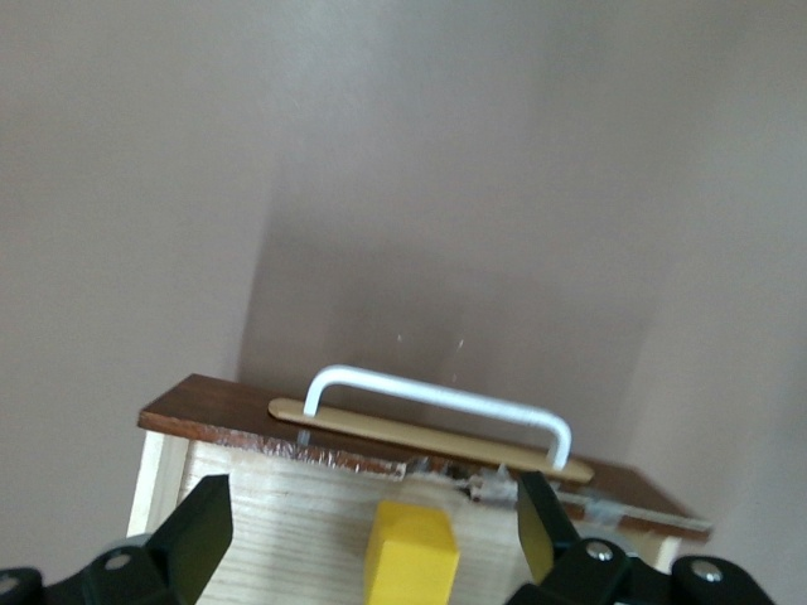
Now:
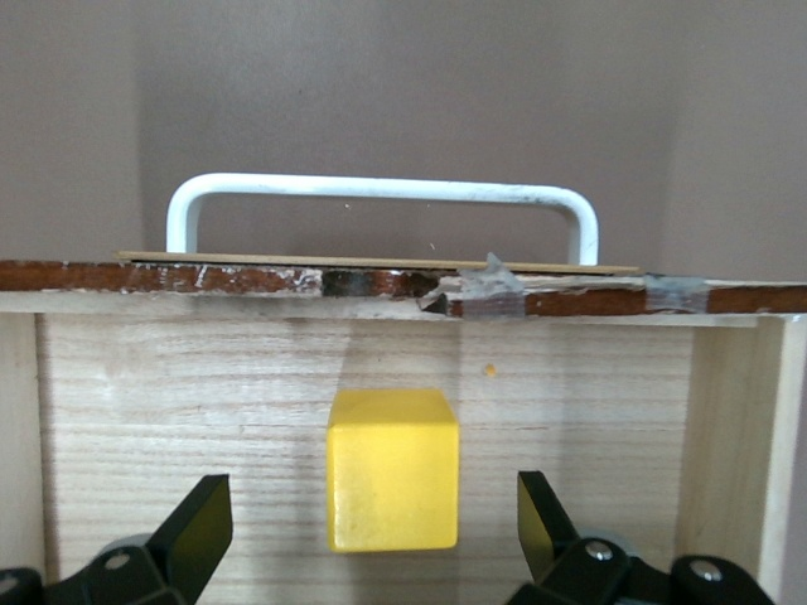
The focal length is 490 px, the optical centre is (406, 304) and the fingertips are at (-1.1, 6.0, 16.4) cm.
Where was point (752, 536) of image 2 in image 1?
out of view
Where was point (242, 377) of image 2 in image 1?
[321, 480]
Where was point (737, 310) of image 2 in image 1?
[636, 528]
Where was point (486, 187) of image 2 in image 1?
[507, 409]
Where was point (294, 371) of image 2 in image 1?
[355, 482]
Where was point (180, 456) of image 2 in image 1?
[266, 522]
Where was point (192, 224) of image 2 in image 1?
[320, 395]
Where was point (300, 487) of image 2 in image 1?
[340, 556]
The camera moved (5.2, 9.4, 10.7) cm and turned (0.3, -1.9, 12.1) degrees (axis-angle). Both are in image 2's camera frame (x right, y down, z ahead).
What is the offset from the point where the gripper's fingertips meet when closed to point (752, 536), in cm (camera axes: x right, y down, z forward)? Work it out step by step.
Match in image 1: out of view, so can't triangulate
Depth by eye ≈ 20.1 cm
Right of the camera ≈ 14.4 cm
Down from the camera ≈ 9.6 cm
Offset = (right, down, depth) - fingertips = (14.4, 9.6, 20.1) - (-1.1, 6.0, 16.4) = (15.5, 3.6, 3.7) cm
Between the fingers? no
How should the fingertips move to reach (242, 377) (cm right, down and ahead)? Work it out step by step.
Match in image 1: (321, 480)
Lens distortion: small
With the camera's turn undone = (321, 480) rotated by (-0.3, 1.9, -12.1) degrees = (376, 494)
Shift in x = 376 - 242 = 134 px
Pixels from centre = 376 - 406 = -30 px
Depth = (focal length × move right - pixels from centre × move ahead) / shift = (490 × 5.2 - (-30) × 10.7) / 134 = (2548 - (-321)) / 134 = 2869 / 134 = 21.4 cm
Right of the camera = (x - centre x) × depth / focal length = (242 - 406) × 21.4 / 490 = -7.2 cm
Down from the camera = (y - centre y) × depth / focal length = (377 - 304) × 21.4 / 490 = 3.2 cm
Offset = (right, down, depth) - fingertips = (-7.2, 3.2, 21.4) - (-1.1, 6.0, 16.4) = (-6.1, -2.8, 5.0) cm
Between the fingers? no
